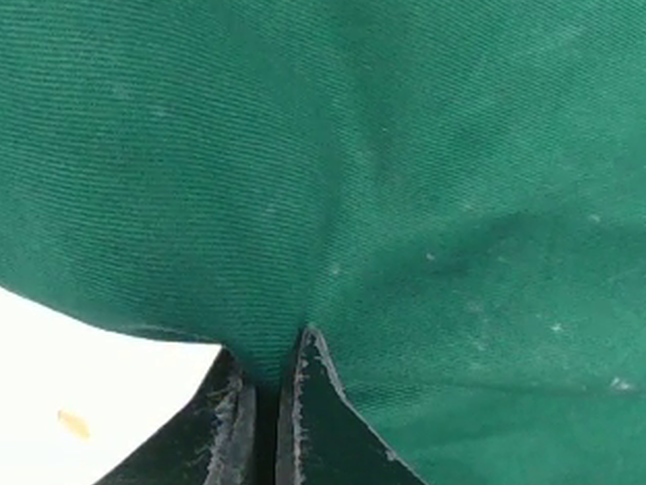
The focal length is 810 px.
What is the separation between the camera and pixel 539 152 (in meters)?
0.169

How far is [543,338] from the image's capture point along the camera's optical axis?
180 millimetres

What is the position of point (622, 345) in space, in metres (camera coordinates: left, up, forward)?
(-0.069, -0.023, 0.186)

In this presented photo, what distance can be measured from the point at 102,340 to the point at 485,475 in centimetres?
10.4

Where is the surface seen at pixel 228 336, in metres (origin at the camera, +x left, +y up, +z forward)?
(0.017, -0.016, 0.143)

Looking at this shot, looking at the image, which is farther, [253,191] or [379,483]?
[253,191]

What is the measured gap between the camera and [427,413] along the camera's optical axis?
0.628ft

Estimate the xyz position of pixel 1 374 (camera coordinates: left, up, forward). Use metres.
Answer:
(0.079, -0.032, 0.198)

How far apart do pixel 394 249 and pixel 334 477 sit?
84mm

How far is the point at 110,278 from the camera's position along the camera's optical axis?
0.136m

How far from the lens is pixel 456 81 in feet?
0.521

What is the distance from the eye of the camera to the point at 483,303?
0.575ft

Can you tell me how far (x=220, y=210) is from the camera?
0.137 metres

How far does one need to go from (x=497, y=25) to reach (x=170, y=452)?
0.108m

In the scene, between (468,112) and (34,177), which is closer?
(34,177)

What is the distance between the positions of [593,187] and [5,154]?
0.120 metres

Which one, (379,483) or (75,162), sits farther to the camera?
(75,162)

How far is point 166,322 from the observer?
140 mm

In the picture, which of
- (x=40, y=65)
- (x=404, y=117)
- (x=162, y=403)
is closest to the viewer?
(x=40, y=65)

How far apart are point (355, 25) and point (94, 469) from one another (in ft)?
0.449

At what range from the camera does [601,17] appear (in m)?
0.163

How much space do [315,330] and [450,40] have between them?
6.2 centimetres

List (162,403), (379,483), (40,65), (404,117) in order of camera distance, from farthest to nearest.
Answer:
1. (162,403)
2. (404,117)
3. (40,65)
4. (379,483)
